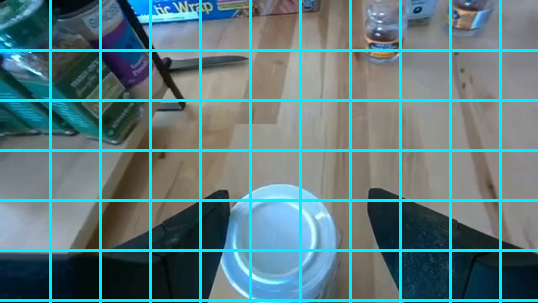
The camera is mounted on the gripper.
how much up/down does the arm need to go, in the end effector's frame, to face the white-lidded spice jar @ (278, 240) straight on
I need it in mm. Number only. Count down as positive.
+7
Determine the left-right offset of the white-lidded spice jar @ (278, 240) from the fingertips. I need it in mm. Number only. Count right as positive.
-8
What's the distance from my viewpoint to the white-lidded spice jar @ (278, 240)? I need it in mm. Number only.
98
